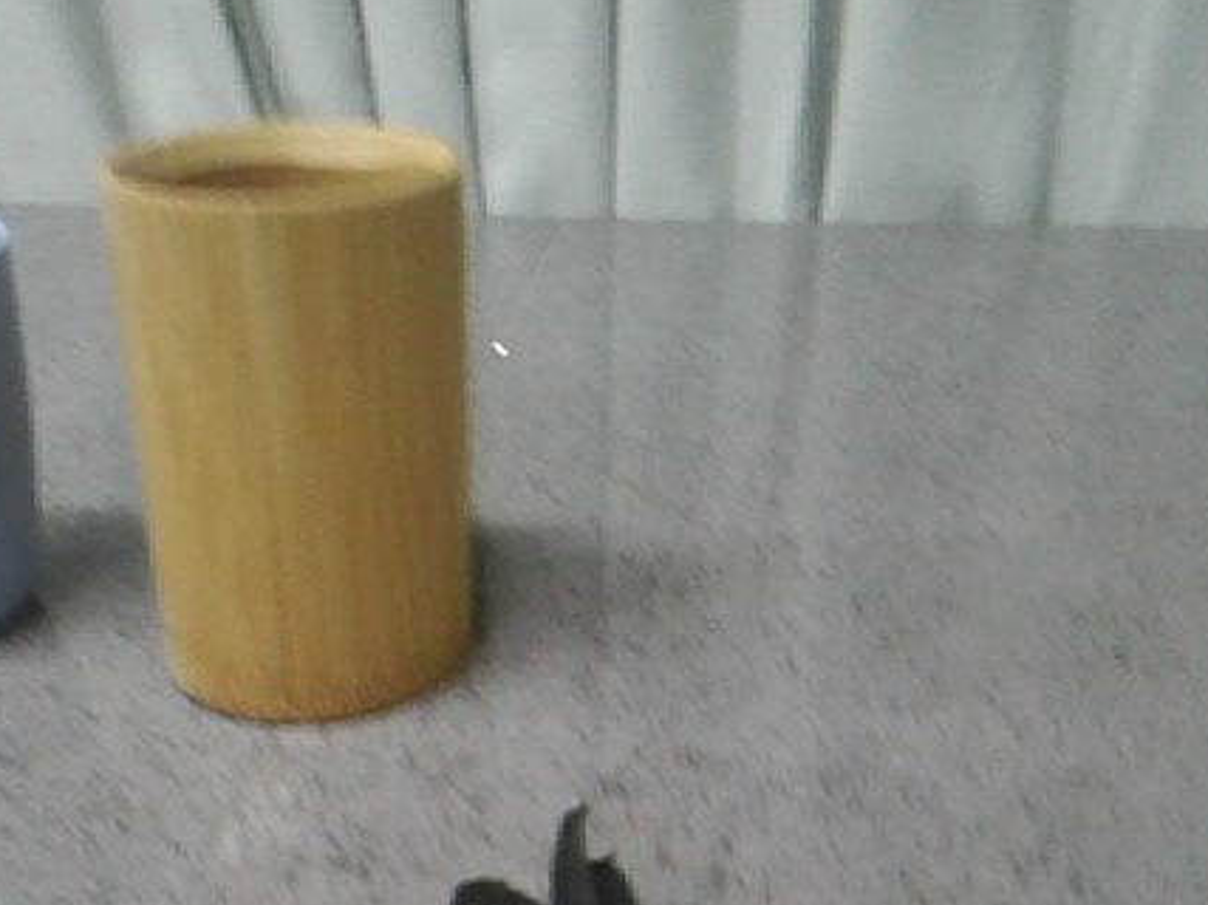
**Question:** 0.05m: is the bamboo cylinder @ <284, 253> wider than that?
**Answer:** yes

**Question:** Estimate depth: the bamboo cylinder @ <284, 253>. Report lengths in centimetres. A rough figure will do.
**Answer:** 28cm

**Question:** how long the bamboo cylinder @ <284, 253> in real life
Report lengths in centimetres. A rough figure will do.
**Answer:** 15cm

